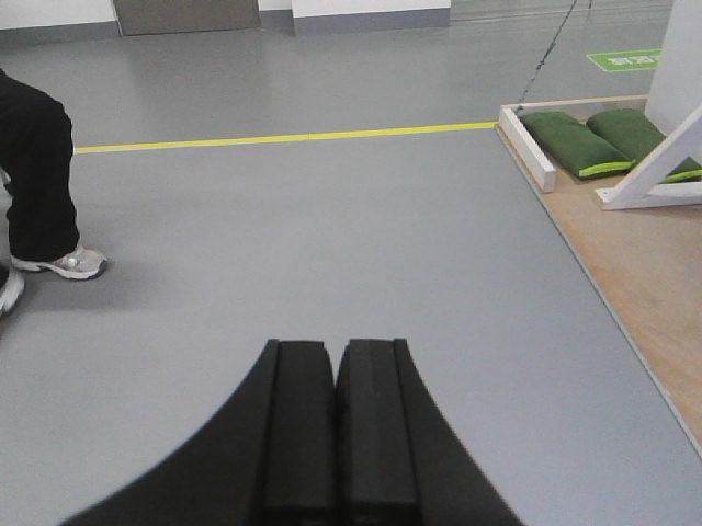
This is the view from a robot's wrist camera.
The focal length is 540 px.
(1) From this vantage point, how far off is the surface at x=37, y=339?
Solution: 140.0cm, roughly.
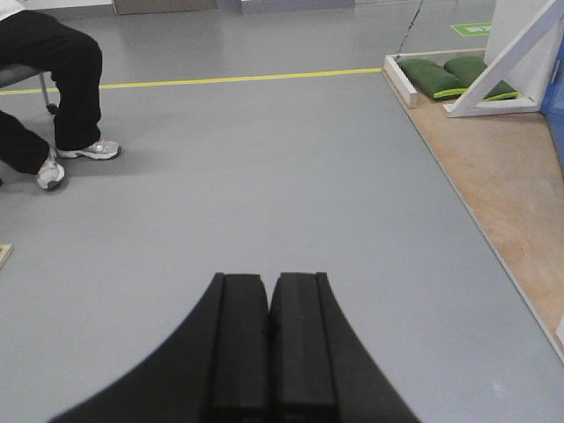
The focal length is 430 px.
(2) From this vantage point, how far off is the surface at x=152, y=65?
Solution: 290.9cm, roughly.
